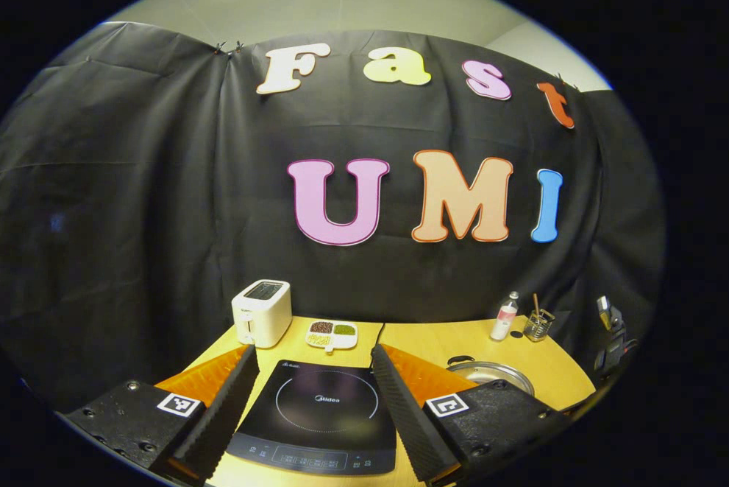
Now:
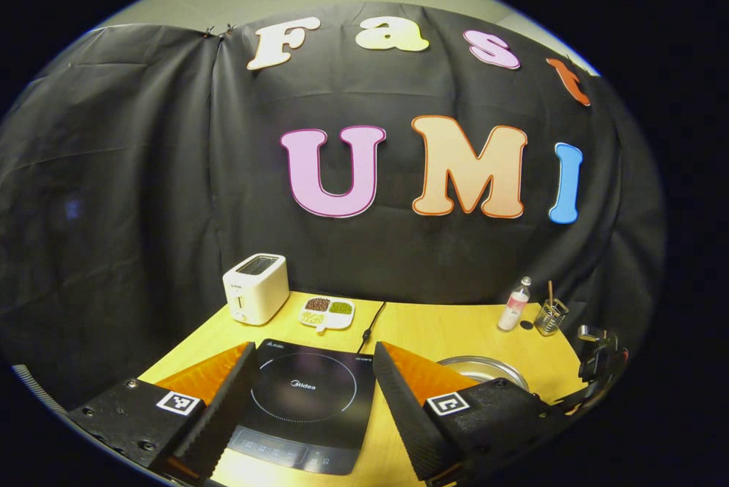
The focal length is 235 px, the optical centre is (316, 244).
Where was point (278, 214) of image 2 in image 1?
[281, 241]
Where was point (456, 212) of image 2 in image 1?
[450, 238]
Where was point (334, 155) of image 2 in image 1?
[340, 187]
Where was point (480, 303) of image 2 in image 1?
[471, 319]
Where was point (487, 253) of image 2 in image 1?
[476, 273]
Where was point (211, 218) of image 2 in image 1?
[213, 242]
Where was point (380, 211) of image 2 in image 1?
[381, 239]
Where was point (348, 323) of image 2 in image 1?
[353, 343]
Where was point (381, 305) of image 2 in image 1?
[381, 326]
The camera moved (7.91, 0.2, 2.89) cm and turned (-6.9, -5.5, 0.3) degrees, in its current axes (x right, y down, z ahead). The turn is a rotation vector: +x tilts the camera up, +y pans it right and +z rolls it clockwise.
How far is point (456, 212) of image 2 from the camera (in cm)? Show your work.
Same point in image 1: (450, 238)
Lens distortion: too large to triangulate
Estimated depth ≈ 54.4 cm
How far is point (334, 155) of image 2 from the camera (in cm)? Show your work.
Same point in image 1: (340, 187)
Lens distortion: too large to triangulate
Estimated depth ≈ 57.9 cm
